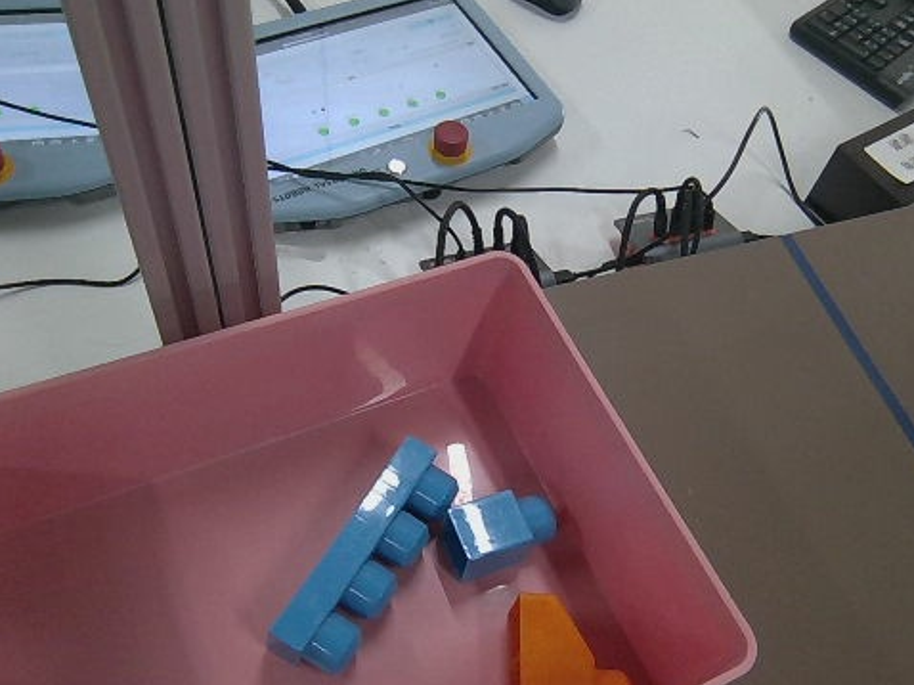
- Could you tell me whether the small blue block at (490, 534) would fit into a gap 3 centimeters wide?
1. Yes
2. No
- 2.
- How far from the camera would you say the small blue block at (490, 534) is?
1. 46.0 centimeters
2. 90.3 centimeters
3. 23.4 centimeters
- 1.
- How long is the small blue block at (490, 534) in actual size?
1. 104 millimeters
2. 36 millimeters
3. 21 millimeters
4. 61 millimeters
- 4.
